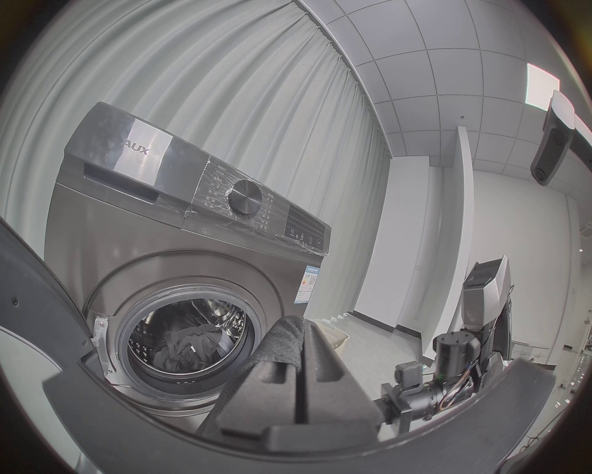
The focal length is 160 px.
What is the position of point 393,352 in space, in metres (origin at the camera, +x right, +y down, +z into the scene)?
(1.048, 1.251, 1.301)

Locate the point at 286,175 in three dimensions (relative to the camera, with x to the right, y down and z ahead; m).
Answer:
(-0.061, -0.402, 1.009)

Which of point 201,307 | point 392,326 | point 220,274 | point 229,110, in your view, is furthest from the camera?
point 392,326

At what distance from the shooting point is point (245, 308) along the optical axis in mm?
317

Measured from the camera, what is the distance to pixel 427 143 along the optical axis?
188.8 cm

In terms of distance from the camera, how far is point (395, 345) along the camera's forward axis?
4.898 ft

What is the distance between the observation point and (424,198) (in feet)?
6.793

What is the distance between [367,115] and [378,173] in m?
0.836

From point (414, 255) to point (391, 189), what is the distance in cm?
116.5

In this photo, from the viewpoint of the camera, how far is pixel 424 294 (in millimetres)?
1920

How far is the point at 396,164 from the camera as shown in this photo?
2457 mm

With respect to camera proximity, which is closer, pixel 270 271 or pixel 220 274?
pixel 220 274

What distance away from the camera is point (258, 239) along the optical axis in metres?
0.307

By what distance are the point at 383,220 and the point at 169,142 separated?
2.725 metres

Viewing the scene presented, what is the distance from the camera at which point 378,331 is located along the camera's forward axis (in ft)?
6.034

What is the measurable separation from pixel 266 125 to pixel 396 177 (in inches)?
98.48

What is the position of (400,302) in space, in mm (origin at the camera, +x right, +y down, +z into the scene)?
(1511, 949, 1936)

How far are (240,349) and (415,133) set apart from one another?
3167 millimetres

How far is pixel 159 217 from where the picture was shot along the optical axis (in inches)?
7.28

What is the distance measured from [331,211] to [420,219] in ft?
5.595

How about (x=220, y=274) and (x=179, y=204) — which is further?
(x=220, y=274)

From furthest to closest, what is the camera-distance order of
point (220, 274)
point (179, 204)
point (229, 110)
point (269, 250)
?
point (229, 110) → point (269, 250) → point (220, 274) → point (179, 204)

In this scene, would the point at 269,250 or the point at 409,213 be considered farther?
the point at 409,213
